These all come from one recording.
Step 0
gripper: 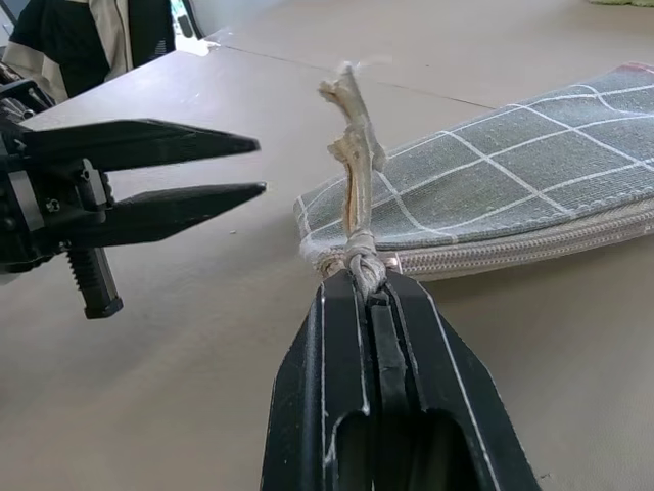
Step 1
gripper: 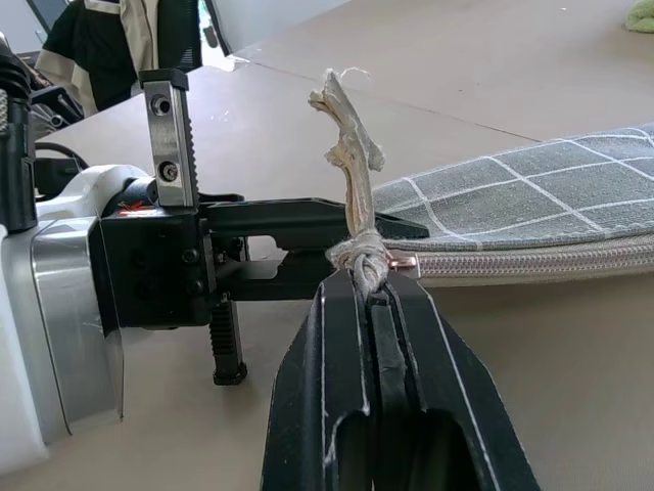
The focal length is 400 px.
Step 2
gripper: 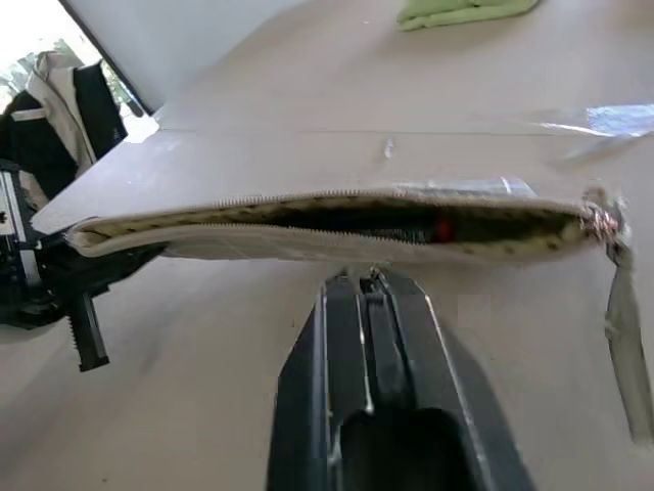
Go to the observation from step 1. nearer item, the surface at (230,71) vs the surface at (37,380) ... The surface at (37,380).
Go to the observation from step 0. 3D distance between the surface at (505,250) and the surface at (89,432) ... 16.3 centimeters.
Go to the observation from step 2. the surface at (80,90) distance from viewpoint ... 103.6 centimeters.
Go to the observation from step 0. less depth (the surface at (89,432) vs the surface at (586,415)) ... The surface at (586,415).
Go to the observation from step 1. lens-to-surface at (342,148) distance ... 11.3 centimeters.
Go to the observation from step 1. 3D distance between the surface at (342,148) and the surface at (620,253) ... 9.1 centimeters.
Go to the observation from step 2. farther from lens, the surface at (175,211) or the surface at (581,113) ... The surface at (581,113).
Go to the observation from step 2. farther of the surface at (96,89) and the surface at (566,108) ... The surface at (96,89).
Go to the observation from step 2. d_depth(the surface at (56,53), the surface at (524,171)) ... 86.6 centimeters.
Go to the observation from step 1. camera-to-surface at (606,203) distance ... 14.1 centimeters.
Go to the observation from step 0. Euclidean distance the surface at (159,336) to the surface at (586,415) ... 16.2 centimeters.
